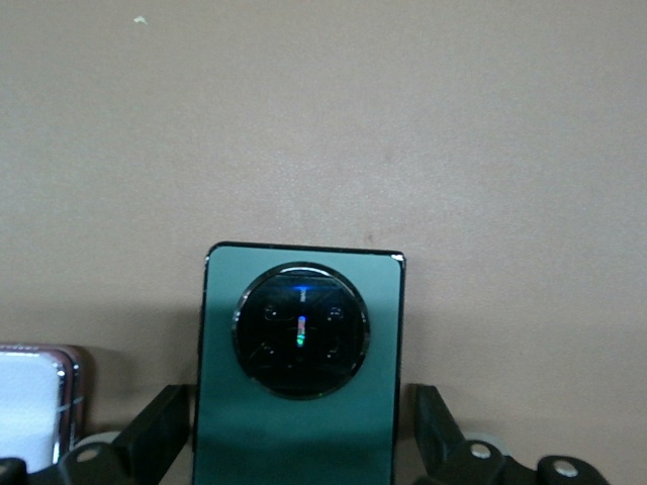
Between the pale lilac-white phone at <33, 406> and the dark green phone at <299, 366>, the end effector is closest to the dark green phone.
